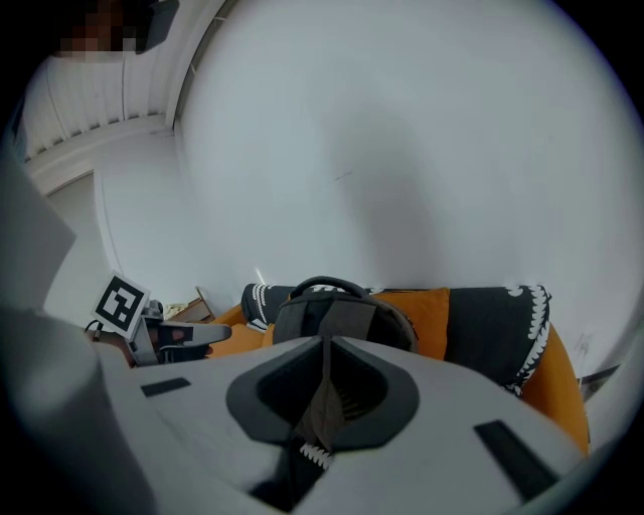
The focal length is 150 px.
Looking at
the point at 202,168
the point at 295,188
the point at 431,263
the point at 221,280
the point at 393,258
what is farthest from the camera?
the point at 221,280

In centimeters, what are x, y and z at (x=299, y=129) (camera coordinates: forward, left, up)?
(41.2, 8.0, 42.7)

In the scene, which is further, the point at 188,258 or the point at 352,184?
the point at 188,258

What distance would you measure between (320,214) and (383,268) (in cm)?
27.1

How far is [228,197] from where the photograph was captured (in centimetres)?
82.2

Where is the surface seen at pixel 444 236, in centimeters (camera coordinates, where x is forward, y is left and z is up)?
(31.1, -29.3, 5.1)

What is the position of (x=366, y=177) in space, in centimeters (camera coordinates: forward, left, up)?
(37.1, -11.6, 21.6)

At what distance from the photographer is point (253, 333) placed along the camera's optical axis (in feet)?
2.578

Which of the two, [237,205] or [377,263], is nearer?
[377,263]

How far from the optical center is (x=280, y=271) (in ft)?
2.560

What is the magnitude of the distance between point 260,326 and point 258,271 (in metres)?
0.425

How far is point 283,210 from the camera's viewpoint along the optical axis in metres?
0.604

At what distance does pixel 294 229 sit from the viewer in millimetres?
612

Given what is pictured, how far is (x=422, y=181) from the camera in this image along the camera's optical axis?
296mm

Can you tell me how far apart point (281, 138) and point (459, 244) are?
0.653 m

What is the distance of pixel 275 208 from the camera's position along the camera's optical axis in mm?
627

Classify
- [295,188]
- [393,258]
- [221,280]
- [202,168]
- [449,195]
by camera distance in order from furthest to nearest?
[221,280] → [202,168] → [295,188] → [393,258] → [449,195]

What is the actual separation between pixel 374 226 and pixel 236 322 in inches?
48.69

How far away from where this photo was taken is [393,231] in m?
0.385

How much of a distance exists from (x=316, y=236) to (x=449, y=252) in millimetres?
421

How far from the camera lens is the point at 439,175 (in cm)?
26.8

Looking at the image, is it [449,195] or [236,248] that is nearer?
[449,195]

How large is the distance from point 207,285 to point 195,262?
0.889 feet
